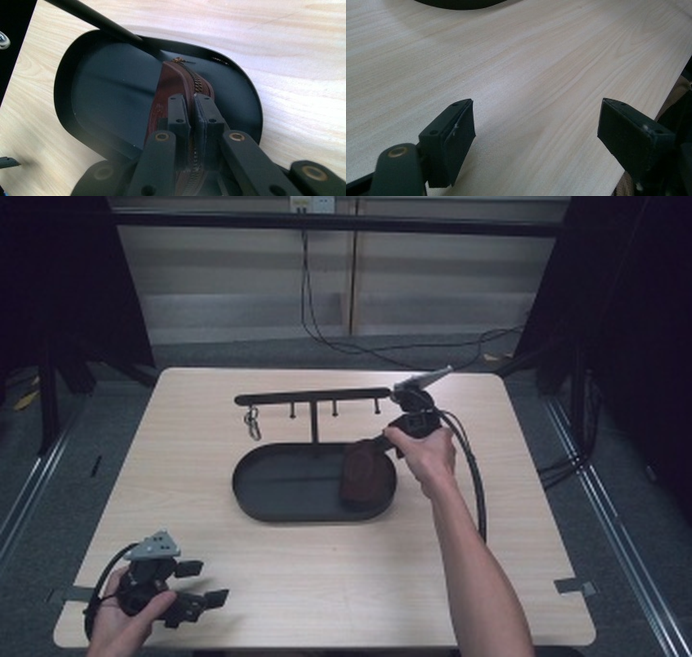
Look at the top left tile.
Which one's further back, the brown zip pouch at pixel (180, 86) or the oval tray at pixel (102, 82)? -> the oval tray
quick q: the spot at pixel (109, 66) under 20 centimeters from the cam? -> no
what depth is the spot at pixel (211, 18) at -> 20.6 centimeters
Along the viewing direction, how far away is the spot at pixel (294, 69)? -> 16.4 centimeters
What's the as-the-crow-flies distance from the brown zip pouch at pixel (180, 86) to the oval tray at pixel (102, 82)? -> 17.5 centimeters
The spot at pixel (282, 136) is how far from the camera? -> 16.2 centimeters
